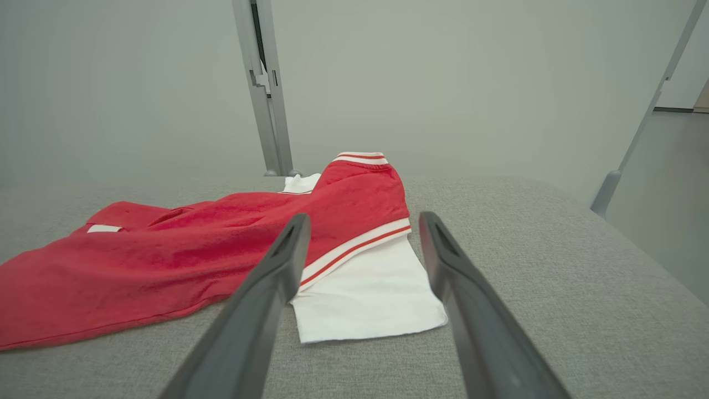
Which has more distance from the camera: pixel (276, 31) or pixel (347, 343)?
[1] pixel (276, 31) [2] pixel (347, 343)
-> [1] pixel (276, 31)
I'd like to know the distance between pixel (276, 31) and pixel (347, 343).
[1] 17 inches [2] 26 inches
-> [2] 26 inches
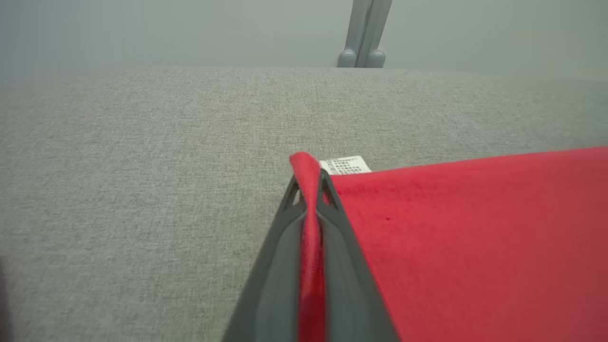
Which has more distance from the camera: pixel (462, 132) or pixel (163, 311)?
[1] pixel (163, 311) [2] pixel (462, 132)
-> [2] pixel (462, 132)
I'd like to know the distance between pixel (437, 127) and pixel (260, 78).
[1] 3 inches [2] 2 inches [3] 6 inches
-> [3] 6 inches
